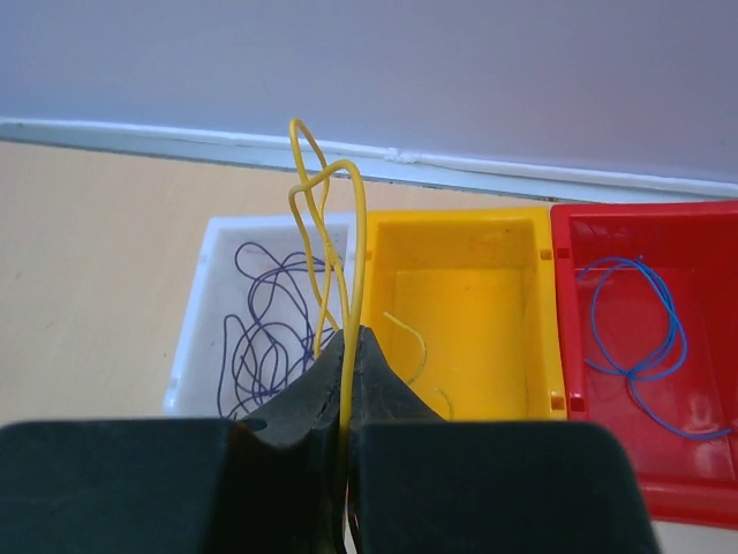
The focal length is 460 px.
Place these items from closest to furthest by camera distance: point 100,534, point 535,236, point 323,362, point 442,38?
1. point 100,534
2. point 323,362
3. point 535,236
4. point 442,38

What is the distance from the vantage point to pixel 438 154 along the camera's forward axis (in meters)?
0.413

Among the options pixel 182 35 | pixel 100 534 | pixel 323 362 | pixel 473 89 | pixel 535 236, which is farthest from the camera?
pixel 182 35

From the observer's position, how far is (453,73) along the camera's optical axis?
0.325 metres

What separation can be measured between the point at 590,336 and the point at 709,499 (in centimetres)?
11.5

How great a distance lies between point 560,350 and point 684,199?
0.203 meters

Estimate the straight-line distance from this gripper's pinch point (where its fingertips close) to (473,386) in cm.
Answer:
19.8

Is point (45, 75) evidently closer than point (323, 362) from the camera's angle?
No

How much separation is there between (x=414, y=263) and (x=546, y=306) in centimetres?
11.4

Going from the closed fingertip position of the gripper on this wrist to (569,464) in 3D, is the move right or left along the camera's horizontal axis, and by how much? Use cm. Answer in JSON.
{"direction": "right", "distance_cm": 1.9}

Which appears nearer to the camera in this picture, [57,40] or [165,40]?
[165,40]

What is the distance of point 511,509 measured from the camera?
0.098ft

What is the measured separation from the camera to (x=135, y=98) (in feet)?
1.548

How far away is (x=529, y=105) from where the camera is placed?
33.3cm

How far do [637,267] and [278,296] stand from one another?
10.61 inches

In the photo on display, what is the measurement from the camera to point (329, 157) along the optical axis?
0.447m

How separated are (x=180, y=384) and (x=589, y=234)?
0.279m

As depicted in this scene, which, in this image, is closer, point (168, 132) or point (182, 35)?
point (182, 35)

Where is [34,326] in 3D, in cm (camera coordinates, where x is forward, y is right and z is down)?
(43.0, -32.2, 4.4)

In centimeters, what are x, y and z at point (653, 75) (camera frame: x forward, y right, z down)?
(28.2, 17.6, -12.8)

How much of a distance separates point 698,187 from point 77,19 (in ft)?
1.723

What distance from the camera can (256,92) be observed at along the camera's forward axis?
408mm

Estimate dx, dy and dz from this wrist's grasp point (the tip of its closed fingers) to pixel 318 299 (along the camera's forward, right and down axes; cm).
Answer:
(20.9, -3.6, -0.4)

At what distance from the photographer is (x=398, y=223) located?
0.300 meters

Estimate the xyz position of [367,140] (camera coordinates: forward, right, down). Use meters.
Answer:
(0.427, -0.004, -0.131)

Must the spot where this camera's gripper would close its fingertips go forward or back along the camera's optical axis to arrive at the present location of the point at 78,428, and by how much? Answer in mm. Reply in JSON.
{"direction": "back", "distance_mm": 115}

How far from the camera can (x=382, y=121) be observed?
0.396 meters
